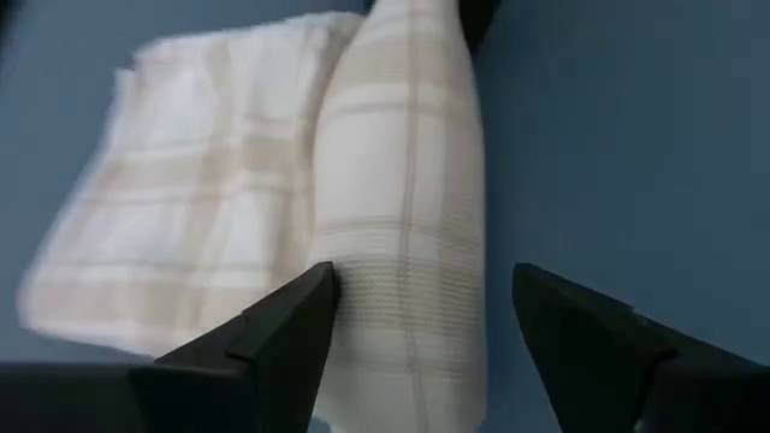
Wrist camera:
side shift to align with the plaid cloth located at column 400, row 149 - 0.3 inches to the left
gripper-frame vertical shift to the plaid cloth located at column 400, row 149 - 1.4 inches up
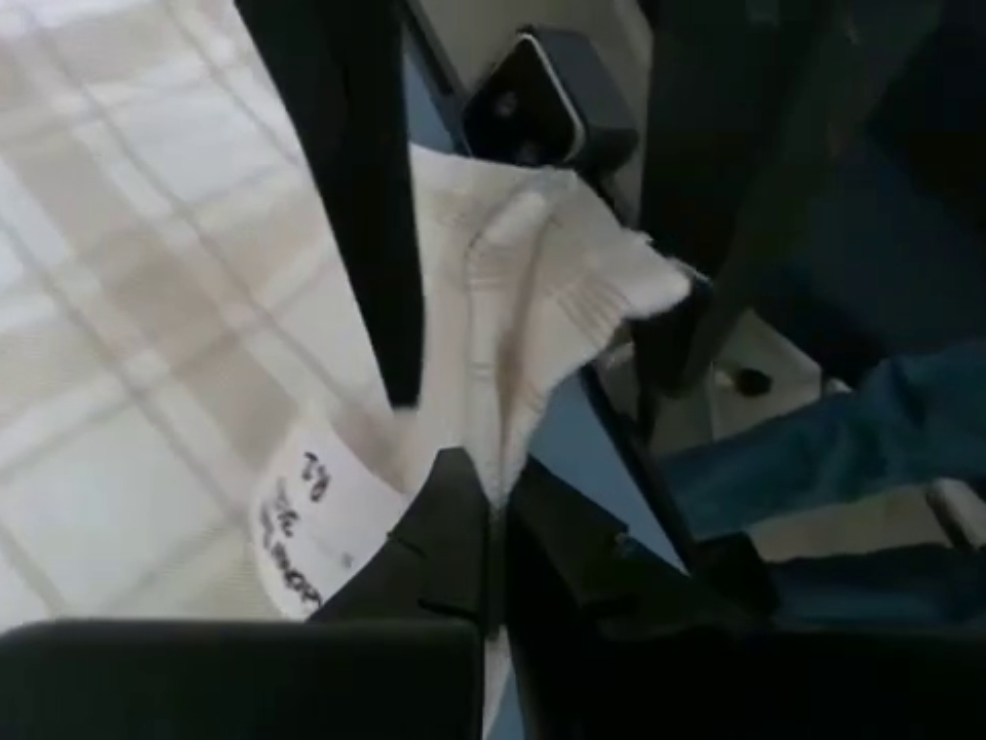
side shift to align with the plaid cloth located at column 62, row 325 - 3.9 inches to the left
gripper-frame vertical shift to the plaid cloth located at column 62, row 325 - 0.5 inches up
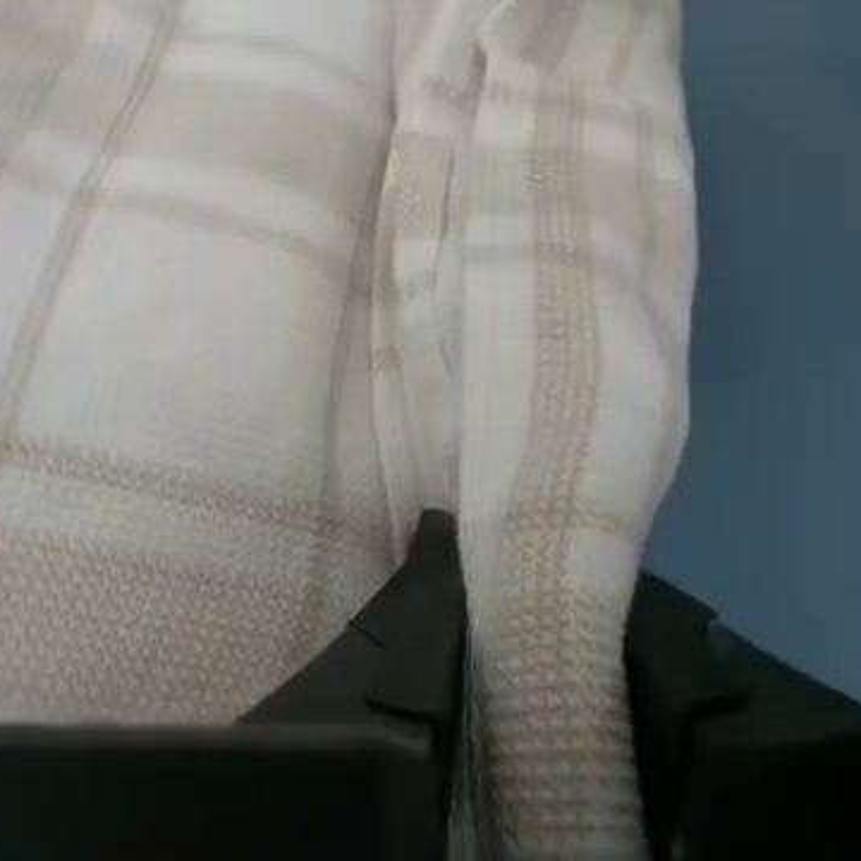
side shift to align with the plaid cloth located at column 166, row 285 - 1.9 inches to the left
gripper-frame vertical shift to the plaid cloth located at column 166, row 285 - 1.5 inches up
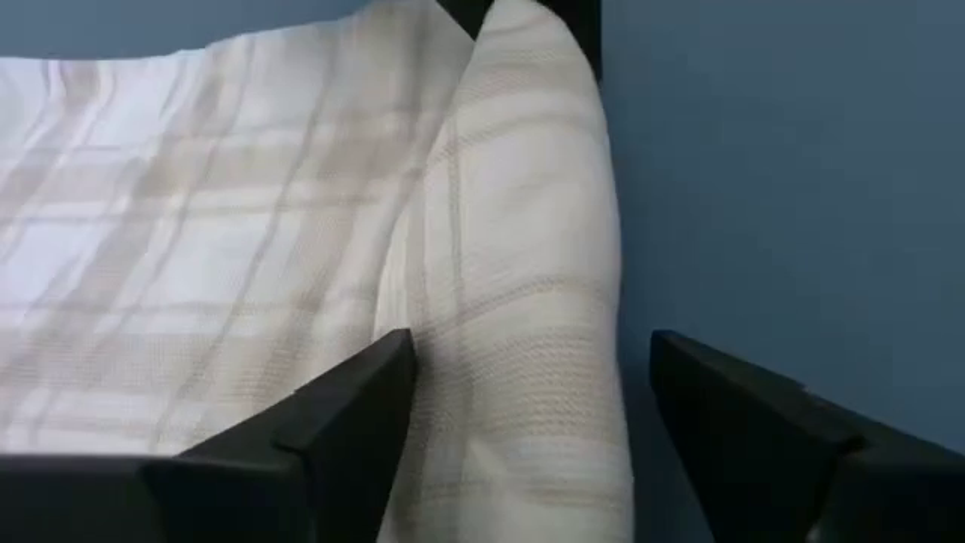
side shift to align with the plaid cloth located at column 290, row 190 - 3.0 inches to the left
gripper-frame vertical shift to the plaid cloth located at column 290, row 190 - 1.1 inches up
